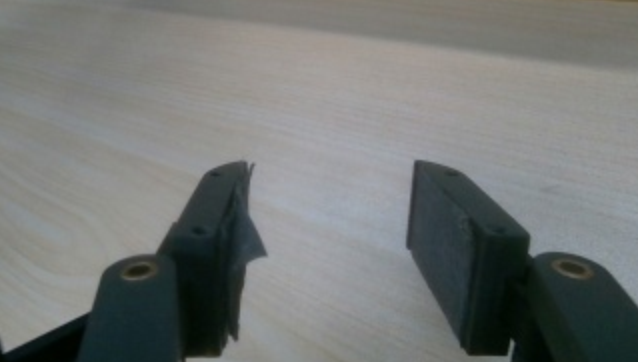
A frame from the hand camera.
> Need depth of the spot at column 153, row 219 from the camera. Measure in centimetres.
17.5
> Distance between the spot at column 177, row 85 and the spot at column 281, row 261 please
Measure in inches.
4.3
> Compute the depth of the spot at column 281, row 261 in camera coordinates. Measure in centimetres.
15.1
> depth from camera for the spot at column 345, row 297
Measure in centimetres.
14.0
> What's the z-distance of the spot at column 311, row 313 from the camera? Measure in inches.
5.5
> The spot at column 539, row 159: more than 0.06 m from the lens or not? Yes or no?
yes
